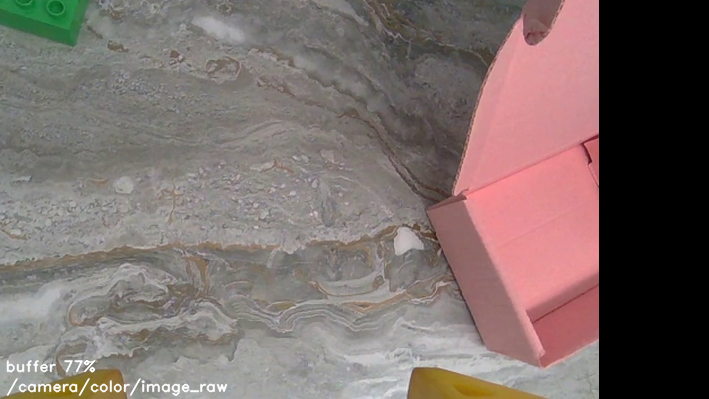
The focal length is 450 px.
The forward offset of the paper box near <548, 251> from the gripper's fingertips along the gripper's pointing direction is twenty-one centimetres.
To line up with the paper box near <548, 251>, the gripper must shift right.
